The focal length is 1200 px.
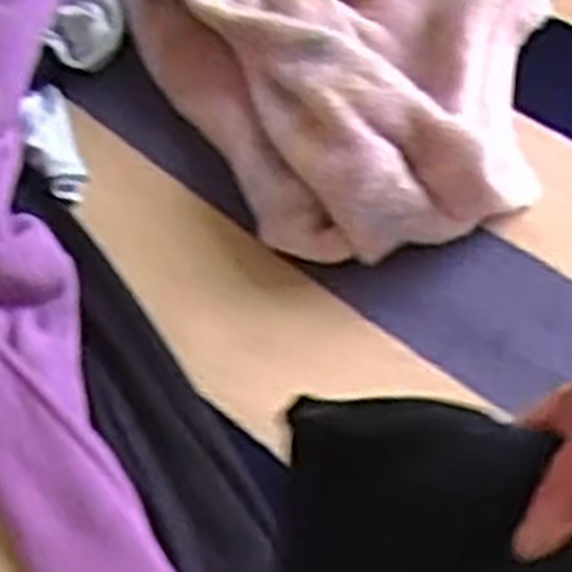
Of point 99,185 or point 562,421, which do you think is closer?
point 562,421

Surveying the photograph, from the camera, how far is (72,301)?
785 mm

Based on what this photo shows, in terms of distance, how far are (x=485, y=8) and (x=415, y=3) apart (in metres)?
0.08

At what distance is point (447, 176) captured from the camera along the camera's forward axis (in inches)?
30.63

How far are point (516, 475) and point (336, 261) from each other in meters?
0.32

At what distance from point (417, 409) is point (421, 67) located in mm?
464

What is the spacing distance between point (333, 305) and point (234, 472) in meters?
0.14

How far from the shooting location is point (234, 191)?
855mm

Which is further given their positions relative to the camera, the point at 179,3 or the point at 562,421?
the point at 179,3

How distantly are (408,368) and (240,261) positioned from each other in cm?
13.9

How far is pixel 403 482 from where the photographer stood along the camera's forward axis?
0.54 m

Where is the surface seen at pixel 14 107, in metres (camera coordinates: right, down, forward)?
(-0.198, -0.130, 0.874)

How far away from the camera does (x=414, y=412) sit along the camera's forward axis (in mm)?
519

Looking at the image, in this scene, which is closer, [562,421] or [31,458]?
[562,421]

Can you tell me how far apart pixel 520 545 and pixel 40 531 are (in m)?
0.32

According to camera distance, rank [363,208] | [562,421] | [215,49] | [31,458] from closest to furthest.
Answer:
1. [562,421]
2. [31,458]
3. [363,208]
4. [215,49]

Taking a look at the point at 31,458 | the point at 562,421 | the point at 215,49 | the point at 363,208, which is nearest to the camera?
the point at 562,421

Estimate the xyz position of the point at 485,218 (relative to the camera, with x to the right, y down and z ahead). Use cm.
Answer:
(13.2, -4.4, 79.4)

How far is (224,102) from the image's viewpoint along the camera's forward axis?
878 millimetres

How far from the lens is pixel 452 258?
0.81 m

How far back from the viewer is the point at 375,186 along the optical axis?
2.580 ft

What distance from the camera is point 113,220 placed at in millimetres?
857

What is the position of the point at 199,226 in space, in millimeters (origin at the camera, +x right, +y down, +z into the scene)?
(-61, -42, 849)
